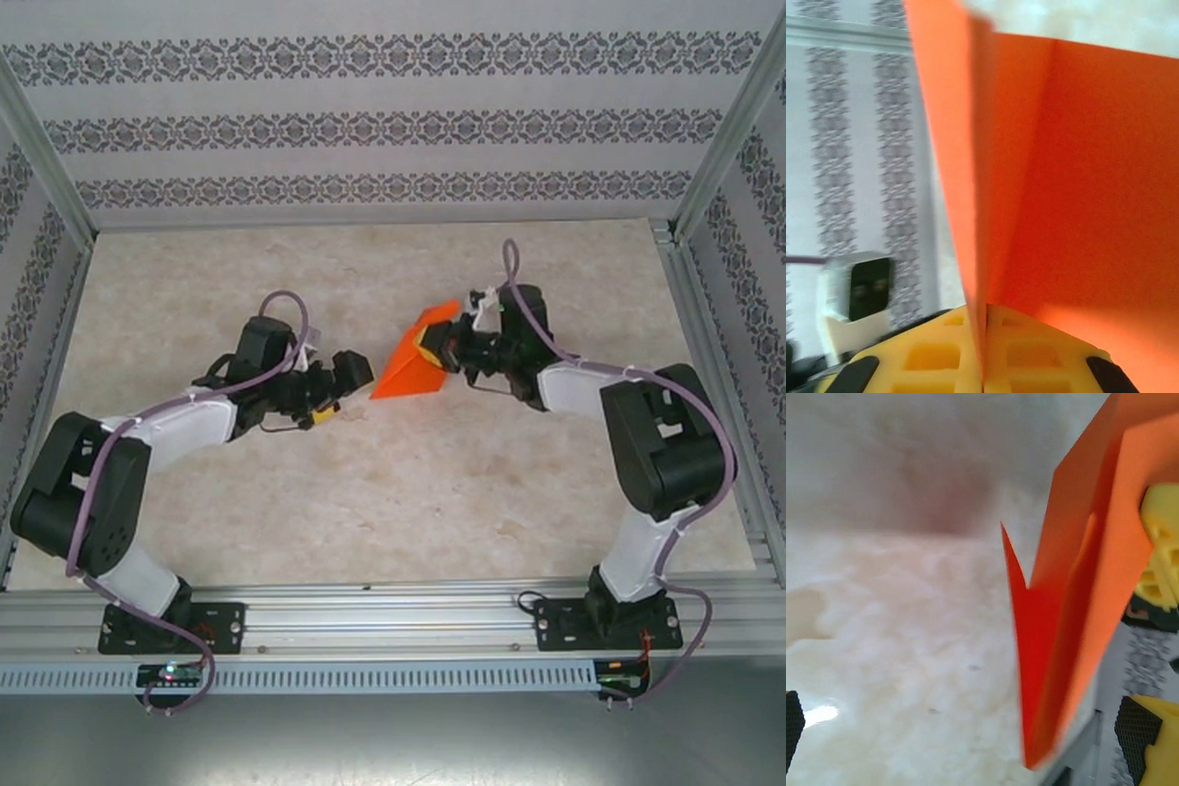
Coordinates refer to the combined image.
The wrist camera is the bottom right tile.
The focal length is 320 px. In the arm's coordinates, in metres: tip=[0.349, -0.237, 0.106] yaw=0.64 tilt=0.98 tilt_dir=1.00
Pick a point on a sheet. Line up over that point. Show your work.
Sheet: at (1068, 597)
Going straight down, the gripper lands at: (798, 648)
Error right in the image ≈ 0.045 m
Error up in the image ≈ 0.029 m
Image right, in the arm's axes = (cos(yaw), sin(yaw)) = (cos(0.64), sin(0.64)) = (0.802, 0.597)
Image up, in the arm's axes = (-sin(yaw), cos(yaw)) = (-0.597, 0.802)
Move = error right × image right + error up × image up = 0.045 × (0.802, 0.597) + 0.029 × (-0.597, 0.802) = (0.019, 0.050) m
New position = tip + move = (0.349, -0.237) + (0.019, 0.050) = (0.368, -0.187) m
Length of the move = √(0.019² + 0.050²) = 0.053 m
Lined up to begin with (within 0.02 m)? 0.053 ≥ 0.02, so no
